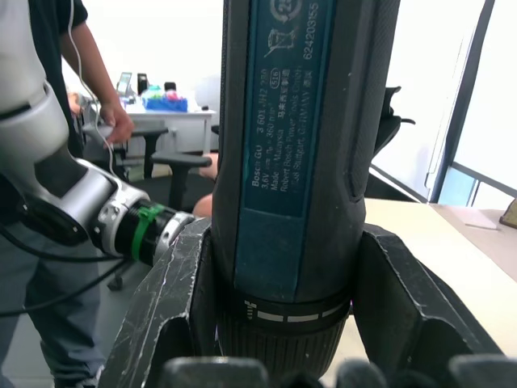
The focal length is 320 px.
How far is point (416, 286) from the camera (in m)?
0.062
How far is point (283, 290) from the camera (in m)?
0.072
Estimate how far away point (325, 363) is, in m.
0.089
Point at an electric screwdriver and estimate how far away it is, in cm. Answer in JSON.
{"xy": [305, 62], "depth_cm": 5.8}
